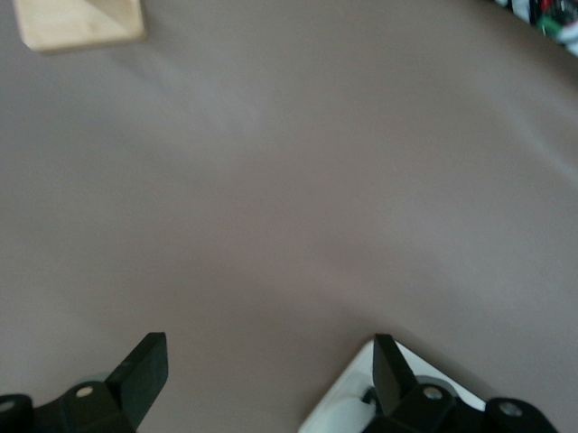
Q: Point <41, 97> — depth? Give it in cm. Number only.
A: 47.9
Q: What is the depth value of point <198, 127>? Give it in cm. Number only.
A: 47.5
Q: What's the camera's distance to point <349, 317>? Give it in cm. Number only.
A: 49.8
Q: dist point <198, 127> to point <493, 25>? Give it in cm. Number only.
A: 40.6
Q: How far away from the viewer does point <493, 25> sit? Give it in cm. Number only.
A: 44.4
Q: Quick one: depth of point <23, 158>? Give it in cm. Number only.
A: 48.9
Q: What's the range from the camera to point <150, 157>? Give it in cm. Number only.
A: 48.3
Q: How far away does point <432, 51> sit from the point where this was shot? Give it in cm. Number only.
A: 45.1
